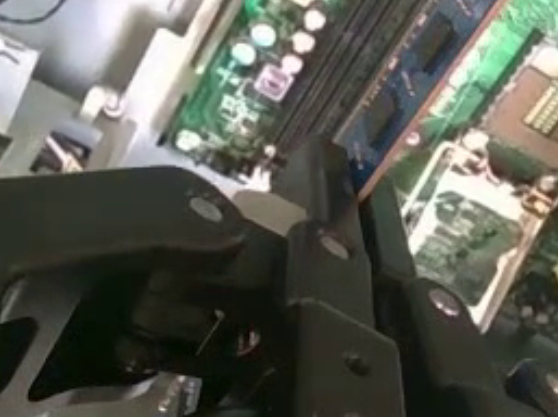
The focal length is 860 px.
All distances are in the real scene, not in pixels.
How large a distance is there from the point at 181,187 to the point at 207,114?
21.1 cm

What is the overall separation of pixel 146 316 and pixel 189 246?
0.038ft

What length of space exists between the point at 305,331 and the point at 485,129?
0.243 metres

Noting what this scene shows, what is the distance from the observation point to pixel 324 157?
0.489ft

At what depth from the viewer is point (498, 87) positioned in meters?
0.313

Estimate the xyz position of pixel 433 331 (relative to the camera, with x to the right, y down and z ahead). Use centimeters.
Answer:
(2.0, 1.6, 11.2)

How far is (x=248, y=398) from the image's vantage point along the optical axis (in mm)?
102

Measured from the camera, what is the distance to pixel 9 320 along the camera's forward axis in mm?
87

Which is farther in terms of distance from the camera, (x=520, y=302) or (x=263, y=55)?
(x=520, y=302)

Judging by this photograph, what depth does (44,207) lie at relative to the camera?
0.095 m

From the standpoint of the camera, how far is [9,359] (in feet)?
0.300

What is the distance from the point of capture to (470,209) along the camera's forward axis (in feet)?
1.111

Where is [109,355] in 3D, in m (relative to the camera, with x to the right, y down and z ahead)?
(-0.021, 0.018, 0.107)

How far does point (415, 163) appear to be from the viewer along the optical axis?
0.329 metres

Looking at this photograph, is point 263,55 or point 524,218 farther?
point 524,218

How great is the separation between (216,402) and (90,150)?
0.230 metres

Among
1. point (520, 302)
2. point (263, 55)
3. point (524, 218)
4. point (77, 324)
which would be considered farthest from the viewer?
point (520, 302)

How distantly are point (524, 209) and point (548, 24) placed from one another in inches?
2.84

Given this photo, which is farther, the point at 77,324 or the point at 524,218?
the point at 524,218

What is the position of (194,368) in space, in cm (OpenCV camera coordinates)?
(-1.1, 2.0, 11.0)

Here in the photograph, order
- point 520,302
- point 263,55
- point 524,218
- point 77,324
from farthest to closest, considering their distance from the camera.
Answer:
1. point 520,302
2. point 524,218
3. point 263,55
4. point 77,324

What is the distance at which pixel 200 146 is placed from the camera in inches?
12.91
